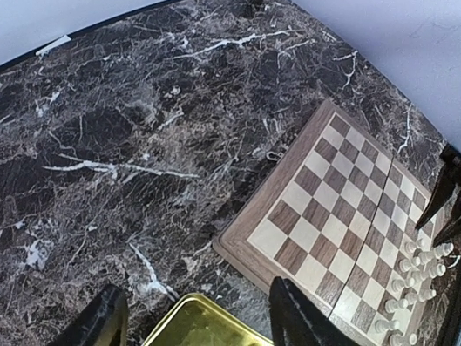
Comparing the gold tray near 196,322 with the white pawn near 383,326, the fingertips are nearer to the gold tray.
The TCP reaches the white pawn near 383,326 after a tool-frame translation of 207 mm right, 198 mm down and 71 mm forward.
